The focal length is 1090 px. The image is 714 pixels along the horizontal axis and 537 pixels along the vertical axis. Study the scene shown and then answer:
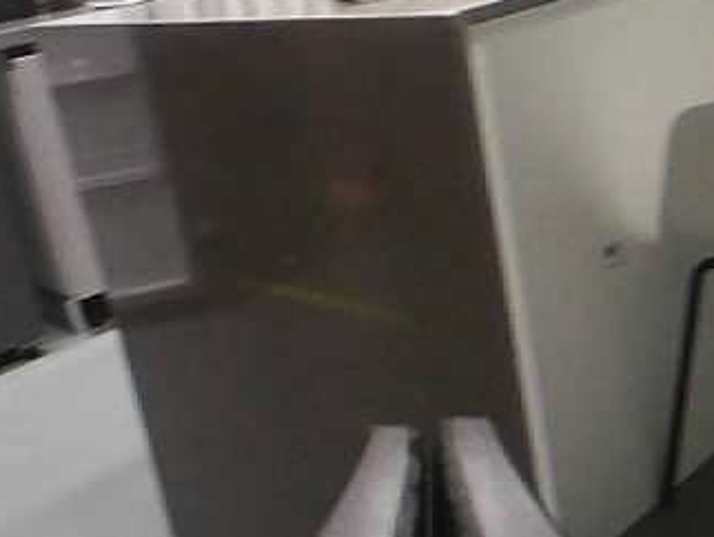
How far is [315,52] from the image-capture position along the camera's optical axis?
3.467ft

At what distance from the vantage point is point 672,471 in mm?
1788

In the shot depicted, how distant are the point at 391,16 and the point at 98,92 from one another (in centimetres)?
53.9

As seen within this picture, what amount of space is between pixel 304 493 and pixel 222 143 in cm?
45.8

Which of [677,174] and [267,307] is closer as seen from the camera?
[267,307]

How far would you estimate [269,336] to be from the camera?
1310mm

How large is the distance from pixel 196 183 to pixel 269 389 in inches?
10.53

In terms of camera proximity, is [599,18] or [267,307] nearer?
[267,307]

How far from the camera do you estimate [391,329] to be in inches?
44.99

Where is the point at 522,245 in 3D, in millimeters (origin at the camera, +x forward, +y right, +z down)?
(1457, 221, -31)

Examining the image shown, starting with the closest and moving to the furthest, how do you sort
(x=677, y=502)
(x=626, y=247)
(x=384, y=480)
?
(x=384, y=480) < (x=626, y=247) < (x=677, y=502)

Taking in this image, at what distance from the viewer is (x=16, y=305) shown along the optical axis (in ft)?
9.390

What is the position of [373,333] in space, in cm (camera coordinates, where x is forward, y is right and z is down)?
(116.5, 1.8, 6.9)

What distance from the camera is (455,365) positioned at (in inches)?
42.87

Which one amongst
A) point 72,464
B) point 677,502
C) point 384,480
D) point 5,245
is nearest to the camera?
point 384,480

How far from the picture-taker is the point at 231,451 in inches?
58.51

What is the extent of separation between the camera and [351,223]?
1.123 meters

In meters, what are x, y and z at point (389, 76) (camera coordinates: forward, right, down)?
(1.004, 0.029, -0.177)

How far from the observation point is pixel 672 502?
179.7 cm

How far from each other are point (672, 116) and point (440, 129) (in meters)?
0.756

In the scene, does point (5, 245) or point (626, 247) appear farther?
point (5, 245)

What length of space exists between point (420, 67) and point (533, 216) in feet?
1.748

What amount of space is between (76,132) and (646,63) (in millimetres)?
806
